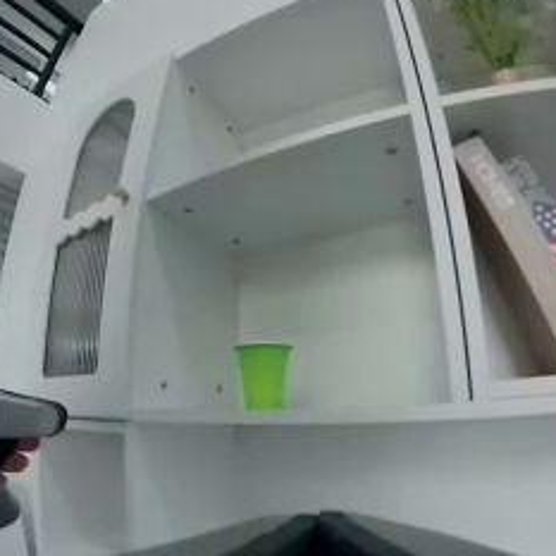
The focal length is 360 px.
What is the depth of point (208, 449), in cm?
55.4
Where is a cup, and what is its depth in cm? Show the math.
Position in the image: (261, 378)
Endpoints: (263, 342), (263, 411)
Size in the image = 411 - 342 = 69 px
Real size: about 8.3 cm
Depth = focal length * real size / size in the image = 360 * 8.3 / 69 = 43.3 cm
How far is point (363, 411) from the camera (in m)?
0.319
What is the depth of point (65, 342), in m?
0.510
